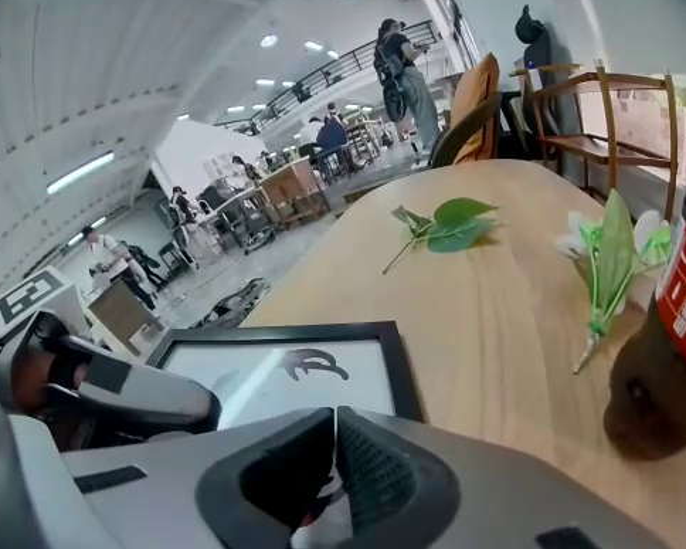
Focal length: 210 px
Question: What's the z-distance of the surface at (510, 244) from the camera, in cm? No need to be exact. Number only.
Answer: 20

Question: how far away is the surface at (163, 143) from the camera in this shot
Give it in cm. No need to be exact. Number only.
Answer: 333

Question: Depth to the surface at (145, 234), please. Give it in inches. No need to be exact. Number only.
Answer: 150

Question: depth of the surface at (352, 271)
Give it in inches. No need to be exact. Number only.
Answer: 11

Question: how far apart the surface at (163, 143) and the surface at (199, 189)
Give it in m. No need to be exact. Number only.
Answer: 1.24

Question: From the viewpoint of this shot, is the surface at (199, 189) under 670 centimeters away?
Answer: Yep

